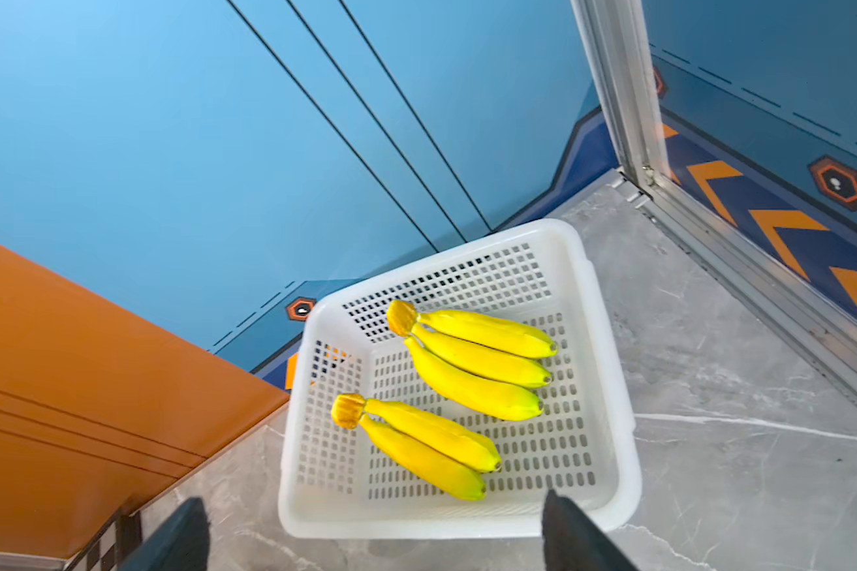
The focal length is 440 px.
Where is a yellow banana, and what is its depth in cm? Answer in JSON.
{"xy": [517, 339], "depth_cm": 46.2}
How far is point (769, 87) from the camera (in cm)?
31.1
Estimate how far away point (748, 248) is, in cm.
44.5
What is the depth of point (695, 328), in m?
0.425
